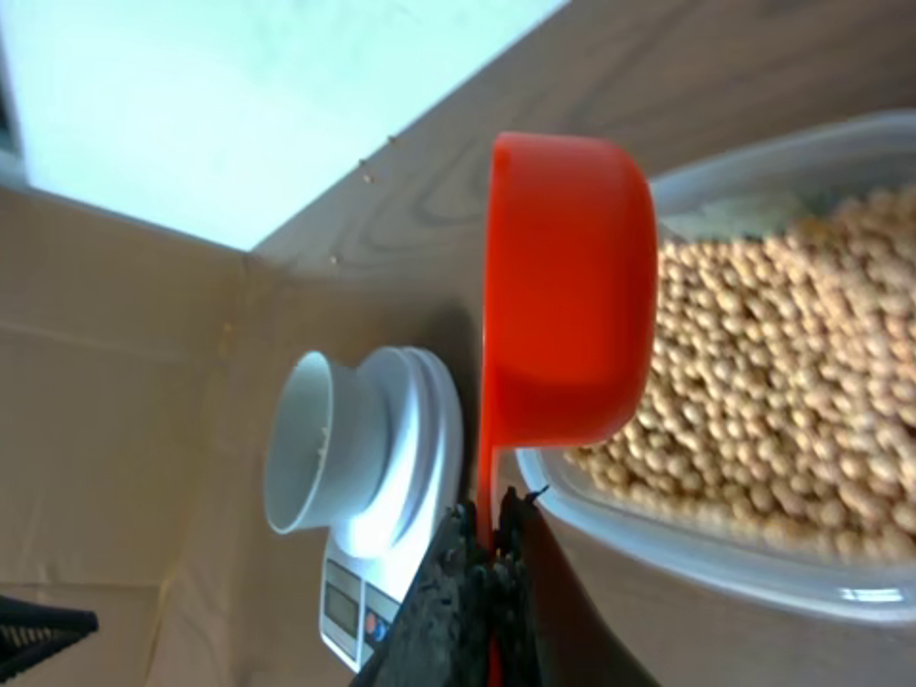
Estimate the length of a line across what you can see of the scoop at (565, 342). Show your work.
Real size: about 2.7 cm
Edge pixels: (482, 339), (650, 346)
Size in pixels = sqrt((650 - 482)^2 + (346 - 339)^2) = 168 px
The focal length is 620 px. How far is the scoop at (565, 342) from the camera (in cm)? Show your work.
Distance from the camera = focal length * real size / size in pixels = 620 * 2.7 / 168 = 10.0 cm
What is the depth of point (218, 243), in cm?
109.9
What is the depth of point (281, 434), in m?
0.454
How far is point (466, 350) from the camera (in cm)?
41.8
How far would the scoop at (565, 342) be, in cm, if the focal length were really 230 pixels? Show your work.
Distance from the camera = focal length * real size / size in pixels = 230 * 2.7 / 168 = 3.7 cm
